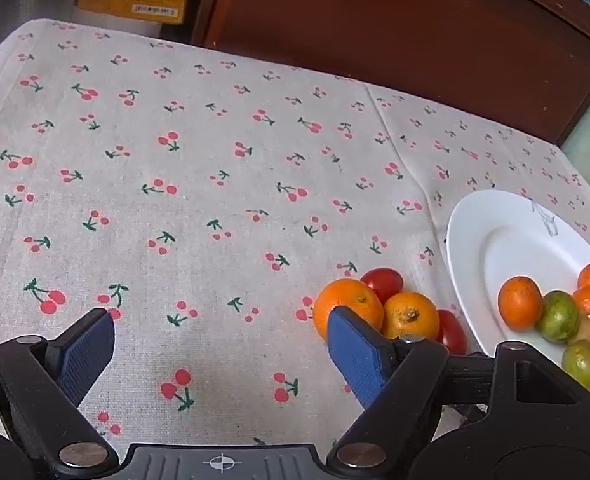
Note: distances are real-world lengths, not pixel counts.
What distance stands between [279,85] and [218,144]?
96 mm

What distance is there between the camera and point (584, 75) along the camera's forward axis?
447 millimetres

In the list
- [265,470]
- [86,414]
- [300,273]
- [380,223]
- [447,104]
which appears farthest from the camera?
[447,104]

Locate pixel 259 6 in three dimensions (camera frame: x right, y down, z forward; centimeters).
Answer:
(-2.6, -19.7, 36.8)

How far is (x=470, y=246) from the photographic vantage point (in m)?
0.292

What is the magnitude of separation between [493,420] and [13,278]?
0.599ft

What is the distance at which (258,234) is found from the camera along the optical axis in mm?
245

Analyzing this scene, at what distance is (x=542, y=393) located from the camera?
8.4cm

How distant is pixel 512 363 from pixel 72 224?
0.191m

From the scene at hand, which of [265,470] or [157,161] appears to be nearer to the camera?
[265,470]

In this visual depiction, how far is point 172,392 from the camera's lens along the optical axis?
0.174 metres

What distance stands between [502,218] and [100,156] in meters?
0.277

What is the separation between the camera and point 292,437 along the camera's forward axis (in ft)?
0.593

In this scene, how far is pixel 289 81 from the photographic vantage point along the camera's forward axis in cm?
35.7

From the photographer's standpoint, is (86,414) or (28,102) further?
(28,102)

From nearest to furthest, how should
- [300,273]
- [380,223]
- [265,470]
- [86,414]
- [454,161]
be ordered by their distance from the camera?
1. [265,470]
2. [86,414]
3. [300,273]
4. [380,223]
5. [454,161]

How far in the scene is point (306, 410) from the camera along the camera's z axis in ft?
0.628

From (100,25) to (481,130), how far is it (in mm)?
433

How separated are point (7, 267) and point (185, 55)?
0.221m

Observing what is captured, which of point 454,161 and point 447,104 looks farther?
point 447,104

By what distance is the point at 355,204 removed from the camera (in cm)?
29.1

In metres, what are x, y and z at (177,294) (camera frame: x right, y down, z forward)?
(-0.051, 0.024, 0.204)

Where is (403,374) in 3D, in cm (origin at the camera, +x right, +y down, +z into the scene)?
(2.2, 2.7, 9.0)
